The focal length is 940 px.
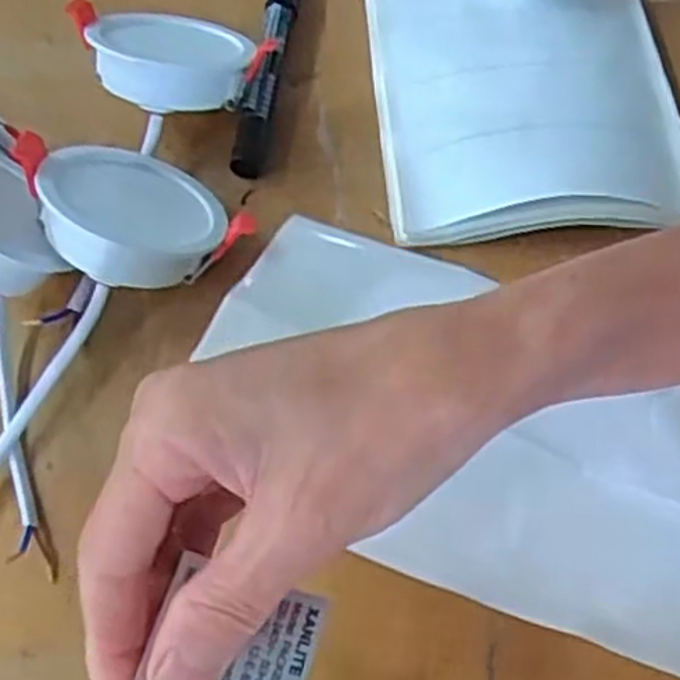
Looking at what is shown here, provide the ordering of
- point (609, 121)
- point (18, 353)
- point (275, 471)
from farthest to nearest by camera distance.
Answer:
point (609, 121), point (18, 353), point (275, 471)

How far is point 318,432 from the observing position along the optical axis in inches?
8.51

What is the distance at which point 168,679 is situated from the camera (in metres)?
0.220

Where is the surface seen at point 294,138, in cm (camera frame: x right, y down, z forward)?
(-2.0, -9.2, 42.6)

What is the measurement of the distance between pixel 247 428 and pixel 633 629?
0.483 feet

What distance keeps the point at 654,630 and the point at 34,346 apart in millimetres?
246

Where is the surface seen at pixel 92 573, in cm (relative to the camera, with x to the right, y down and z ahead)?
(-5.9, 5.5, 22.7)

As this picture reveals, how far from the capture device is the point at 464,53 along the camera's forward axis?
429 mm

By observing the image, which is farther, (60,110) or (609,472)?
(60,110)

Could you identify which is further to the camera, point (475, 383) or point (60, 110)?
point (60, 110)

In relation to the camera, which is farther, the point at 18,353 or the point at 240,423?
the point at 18,353

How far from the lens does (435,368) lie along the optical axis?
0.218 metres

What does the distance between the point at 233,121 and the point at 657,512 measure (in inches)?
9.75

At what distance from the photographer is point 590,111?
40.4cm

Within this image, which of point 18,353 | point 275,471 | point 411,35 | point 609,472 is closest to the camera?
point 275,471

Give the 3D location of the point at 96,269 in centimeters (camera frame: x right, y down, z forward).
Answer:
(-9.0, -2.6, 35.0)

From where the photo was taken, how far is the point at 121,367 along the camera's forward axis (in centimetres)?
36.8

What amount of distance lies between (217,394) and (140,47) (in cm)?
23.8

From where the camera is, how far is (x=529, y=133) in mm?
398

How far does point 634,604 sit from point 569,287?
0.378ft

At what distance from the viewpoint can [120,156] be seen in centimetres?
38.8

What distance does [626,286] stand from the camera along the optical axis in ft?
0.812

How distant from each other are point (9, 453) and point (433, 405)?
19.3cm
